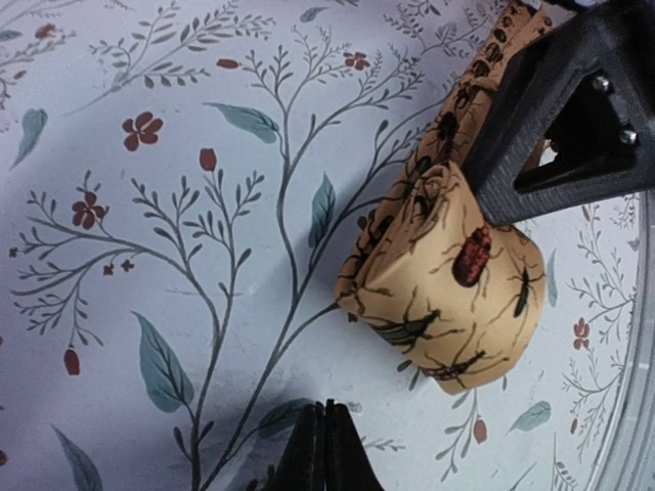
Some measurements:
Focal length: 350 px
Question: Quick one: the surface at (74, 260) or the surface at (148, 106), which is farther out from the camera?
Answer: The surface at (148, 106).

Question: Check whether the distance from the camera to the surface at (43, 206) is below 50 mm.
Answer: Nope.

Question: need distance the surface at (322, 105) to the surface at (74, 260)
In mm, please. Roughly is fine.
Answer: Roughly 112 mm.

